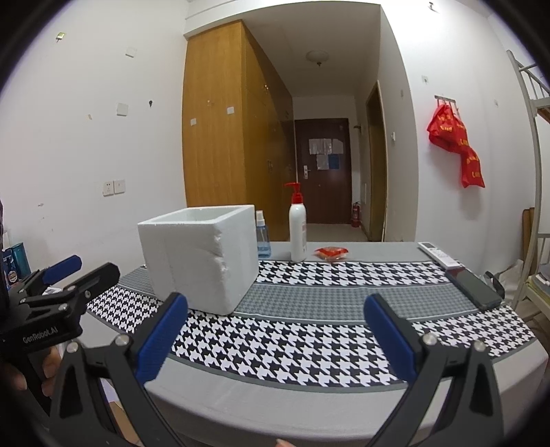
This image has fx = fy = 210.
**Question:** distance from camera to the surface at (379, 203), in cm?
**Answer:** 265.6 cm

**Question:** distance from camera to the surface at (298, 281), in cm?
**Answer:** 44.0 cm

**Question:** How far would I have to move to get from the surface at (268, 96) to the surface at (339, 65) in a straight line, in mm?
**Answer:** 1219 mm

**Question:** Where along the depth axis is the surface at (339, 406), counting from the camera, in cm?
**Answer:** 15.7 cm

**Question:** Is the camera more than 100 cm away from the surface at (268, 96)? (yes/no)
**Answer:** yes

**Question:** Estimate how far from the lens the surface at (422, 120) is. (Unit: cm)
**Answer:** 102.4 cm

